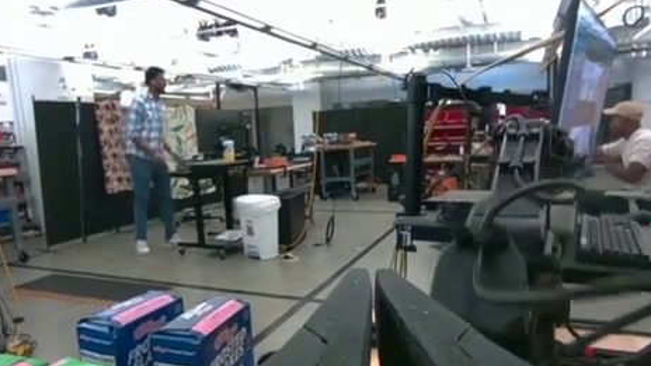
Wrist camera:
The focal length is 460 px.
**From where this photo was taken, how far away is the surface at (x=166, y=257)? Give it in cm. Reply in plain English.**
In this image, the depth of the surface at (x=166, y=257) is roughly 465.5 centimetres.

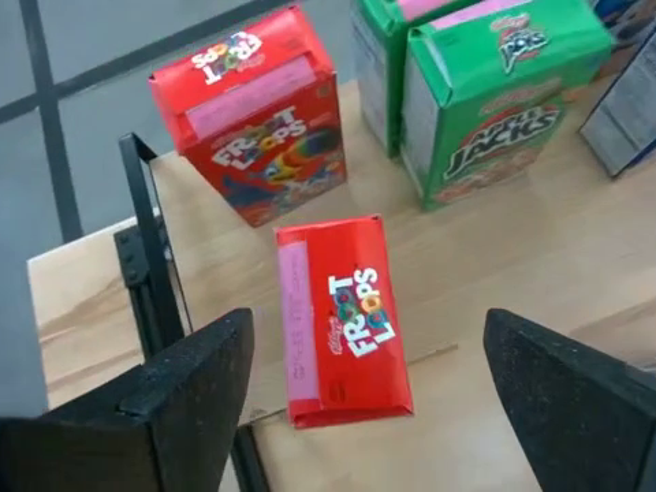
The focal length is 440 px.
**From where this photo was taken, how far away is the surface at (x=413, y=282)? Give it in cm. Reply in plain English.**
In this image, the depth of the surface at (x=413, y=282) is roughly 27.4 centimetres.

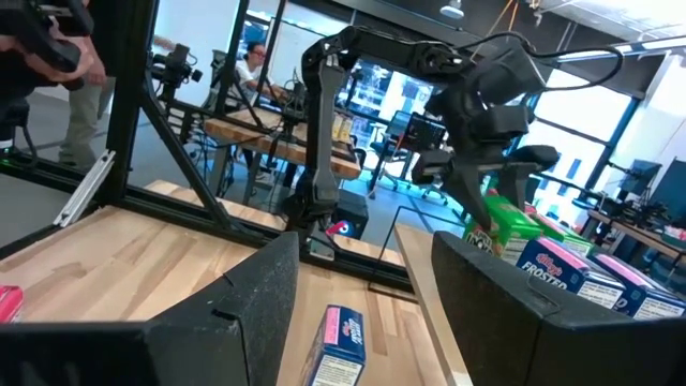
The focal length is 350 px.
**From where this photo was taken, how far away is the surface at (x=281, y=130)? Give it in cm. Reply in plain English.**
In this image, the depth of the surface at (x=281, y=130) is roughly 179.0 centimetres.

